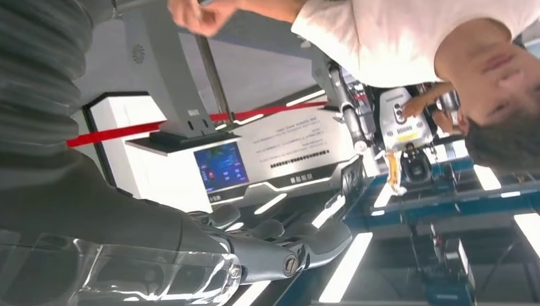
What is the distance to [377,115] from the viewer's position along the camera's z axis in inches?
81.62

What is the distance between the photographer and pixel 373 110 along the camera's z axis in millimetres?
2092

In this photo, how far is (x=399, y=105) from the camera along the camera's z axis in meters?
1.96

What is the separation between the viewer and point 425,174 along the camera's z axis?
2222 millimetres
